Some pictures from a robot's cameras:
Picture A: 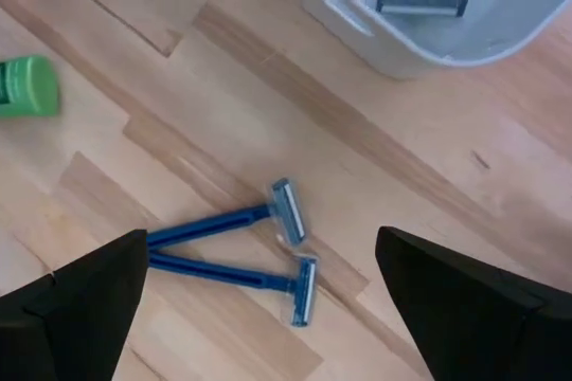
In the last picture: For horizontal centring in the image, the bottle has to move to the right.
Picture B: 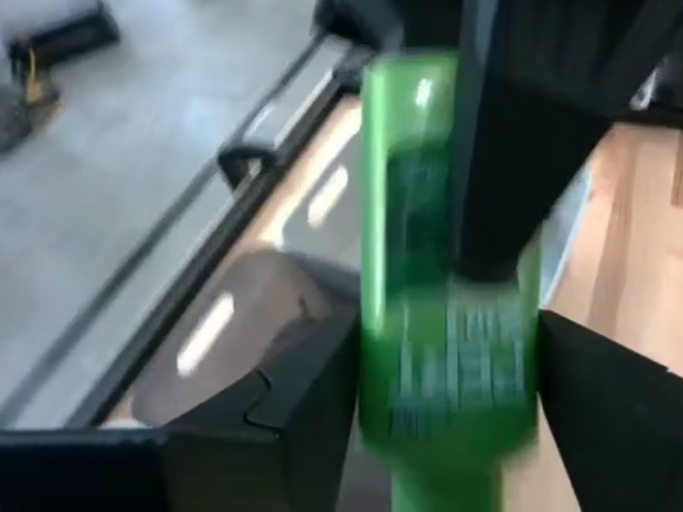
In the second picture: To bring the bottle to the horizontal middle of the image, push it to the left.
